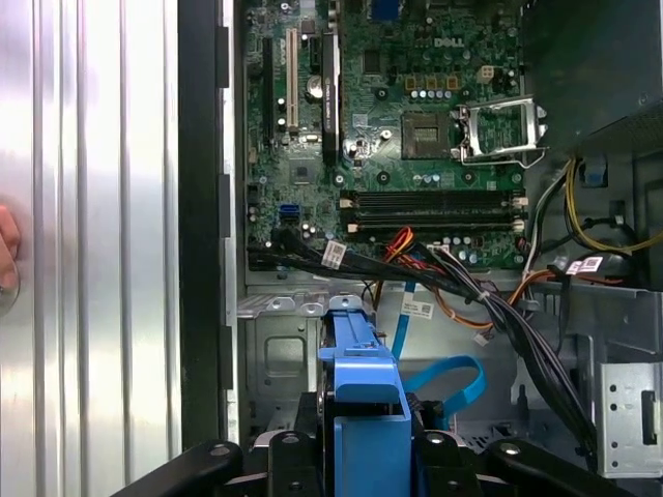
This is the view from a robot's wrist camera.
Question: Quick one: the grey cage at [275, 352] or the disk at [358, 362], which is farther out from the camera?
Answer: The grey cage

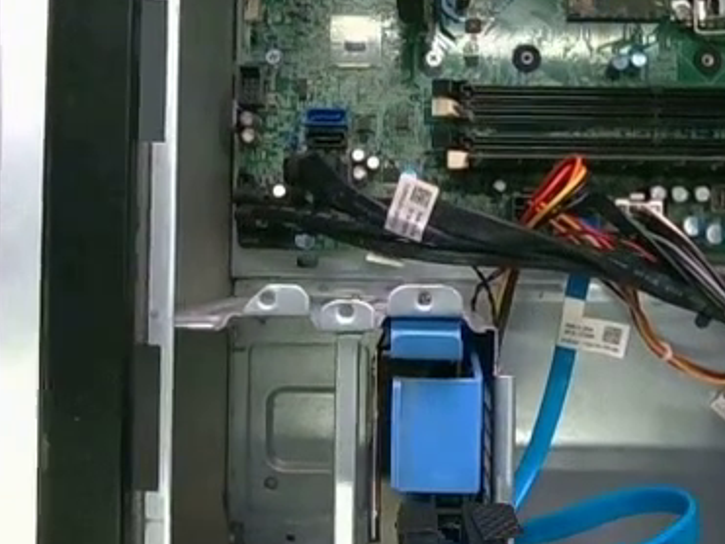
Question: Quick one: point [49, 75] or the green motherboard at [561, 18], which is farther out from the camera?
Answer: The green motherboard at [561, 18]

